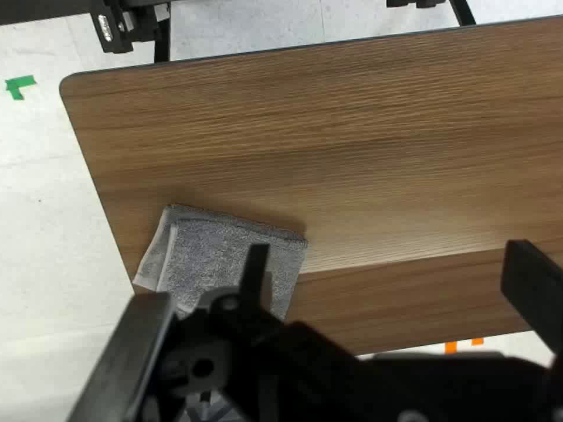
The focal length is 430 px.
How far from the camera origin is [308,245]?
0.53 meters

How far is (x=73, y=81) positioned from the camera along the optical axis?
43.8 cm

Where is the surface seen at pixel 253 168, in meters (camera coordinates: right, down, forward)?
(-0.030, -0.047, 0.483)

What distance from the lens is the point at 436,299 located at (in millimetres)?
579

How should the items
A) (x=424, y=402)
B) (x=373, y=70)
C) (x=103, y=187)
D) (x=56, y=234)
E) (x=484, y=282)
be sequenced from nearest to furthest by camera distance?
(x=424, y=402) < (x=373, y=70) < (x=103, y=187) < (x=484, y=282) < (x=56, y=234)

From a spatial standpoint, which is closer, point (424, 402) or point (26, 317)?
point (424, 402)

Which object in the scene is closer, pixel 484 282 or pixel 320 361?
pixel 320 361

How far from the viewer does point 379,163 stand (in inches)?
18.99

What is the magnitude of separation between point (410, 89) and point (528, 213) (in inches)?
9.10

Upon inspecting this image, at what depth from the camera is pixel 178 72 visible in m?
0.43

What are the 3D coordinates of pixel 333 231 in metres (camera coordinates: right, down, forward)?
(0.065, 0.025, 0.523)

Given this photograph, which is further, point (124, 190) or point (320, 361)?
point (124, 190)

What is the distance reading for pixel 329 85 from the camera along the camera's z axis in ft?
1.45

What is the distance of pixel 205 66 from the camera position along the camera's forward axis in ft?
1.42

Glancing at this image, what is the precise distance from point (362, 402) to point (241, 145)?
41.6 cm

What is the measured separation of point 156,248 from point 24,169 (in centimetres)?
83.3

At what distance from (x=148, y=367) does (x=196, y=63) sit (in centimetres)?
38.7

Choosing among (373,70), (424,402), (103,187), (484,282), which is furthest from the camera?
(484,282)

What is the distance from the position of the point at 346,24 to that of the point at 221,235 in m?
0.70

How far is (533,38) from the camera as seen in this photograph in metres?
0.42

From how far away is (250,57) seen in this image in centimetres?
42.8

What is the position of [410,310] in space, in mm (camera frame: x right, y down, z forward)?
(181, 139, 587)

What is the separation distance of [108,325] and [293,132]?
1.20 m
